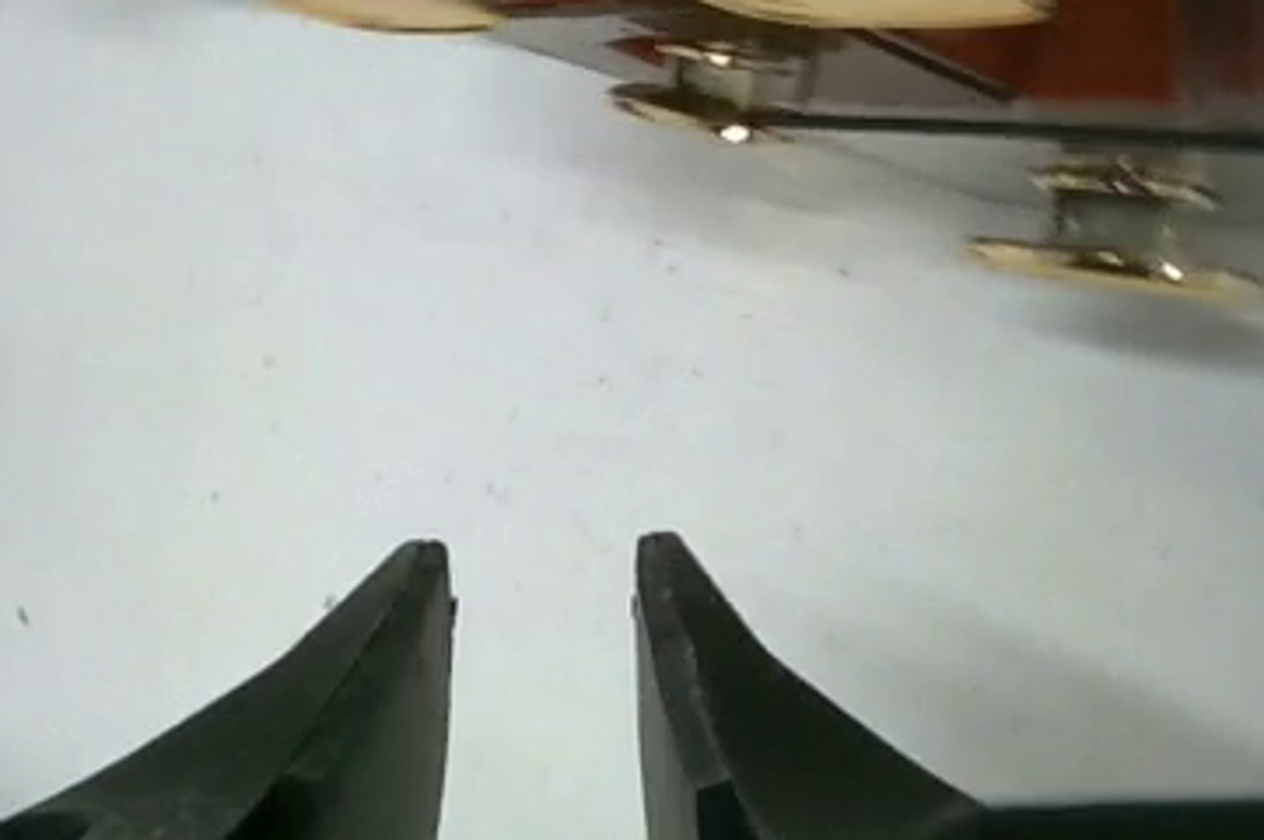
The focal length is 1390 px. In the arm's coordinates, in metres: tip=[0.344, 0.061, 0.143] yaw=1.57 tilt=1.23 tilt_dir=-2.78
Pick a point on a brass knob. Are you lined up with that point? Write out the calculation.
Brass knob: at (1118, 204)
Going straight down, the gripper lands at: (1061, 600)
Gap right in the picture ≈ 0.034 m
Gap up in the picture ≈ 0.051 m
Picture right, in the arm's axes = (cos(yaw), sin(yaw)) = (cos(1.57), sin(1.57)) = (0.001, 1.000)
Picture up, in the arm's axes = (-sin(yaw), cos(yaw)) = (-1.000, 0.001)
Move = gap right × picture right + gap up × picture up = 0.034 × (0.001, 1.000) + 0.051 × (-1.000, 0.001) = (-0.051, 0.034) m
New position = tip + move = (0.344, 0.061) + (-0.051, 0.034) = (0.293, 0.095) m
Length of the move = √((-0.051)² + 0.034²) = 0.061 m
Lined up (within 0.02 m)? 0.061 ≥ 0.02, so no
